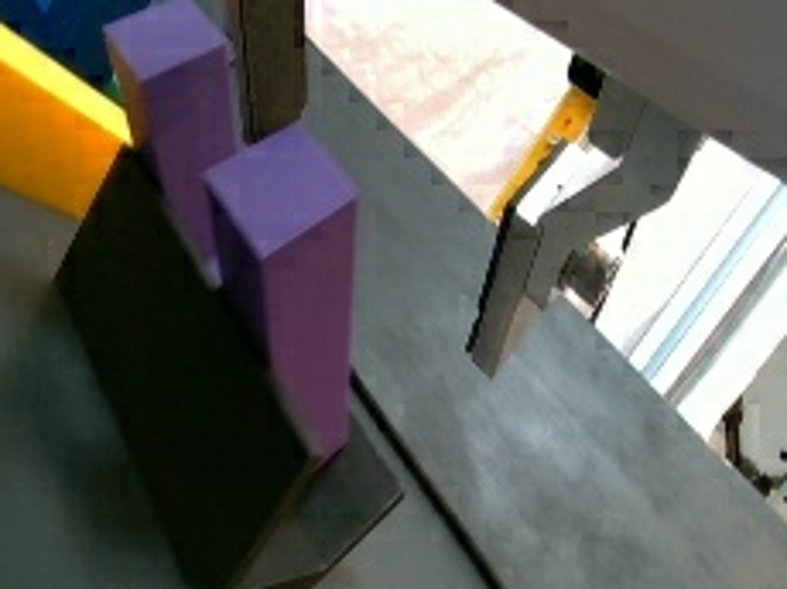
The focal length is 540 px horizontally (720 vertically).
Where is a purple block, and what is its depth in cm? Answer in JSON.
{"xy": [282, 210], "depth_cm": 13.6}
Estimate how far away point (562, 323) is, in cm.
44.4
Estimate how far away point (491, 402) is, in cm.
39.4
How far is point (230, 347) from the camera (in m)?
0.155
